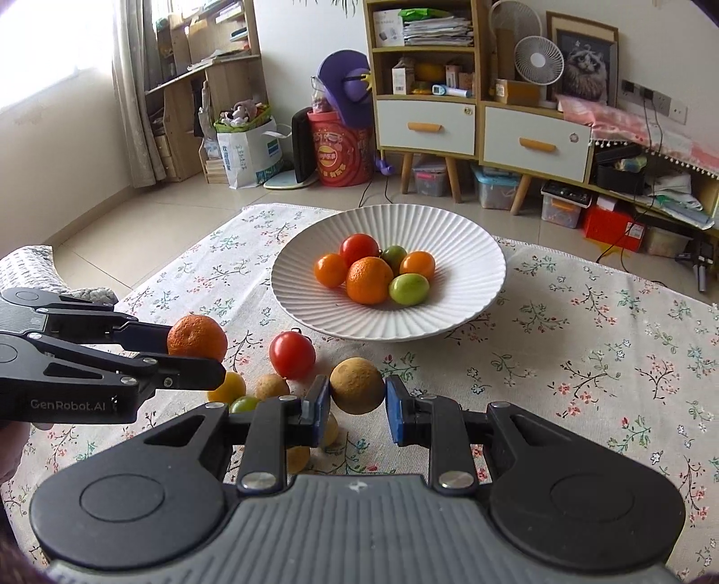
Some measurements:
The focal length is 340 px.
Suppose a toss meant for the red tomato at column 293, row 356 hit the green tomato at column 408, row 289 instead. Did it go wide to the right or left of the target, as seen by the camera?
right

Which side edge, left or right, could the flowered cloth at column 602, row 351 reach with the shorter sideways trip?
right

To drag the red tomato at column 293, row 356 away from the green tomato at column 408, row 289, should I pull it leftward in the picture?
yes

